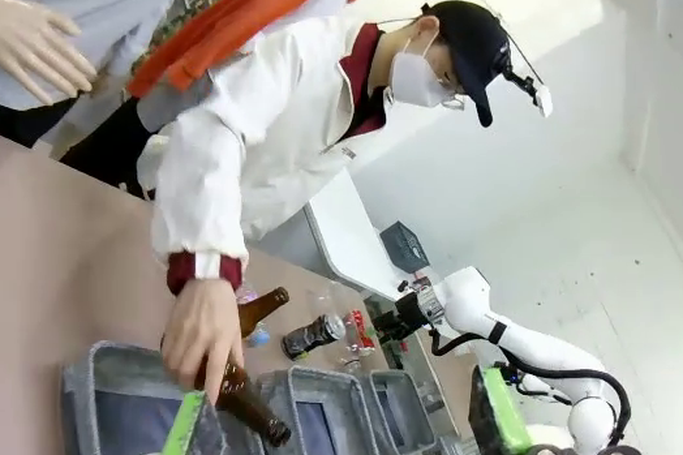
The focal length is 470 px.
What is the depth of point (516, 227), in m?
3.629
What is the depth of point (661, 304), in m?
2.923
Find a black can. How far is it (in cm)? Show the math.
Location: (325, 330)
Edges: (283, 349), (342, 322)
Size in the image = √((342 − 283)² + (349 − 322)²) = 65 px
True size ≈ 13.9 cm
Distance from the camera = focal length × true size ÷ size in the image = 470 × 13.9 ÷ 65 = 100.5 cm
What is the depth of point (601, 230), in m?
3.254
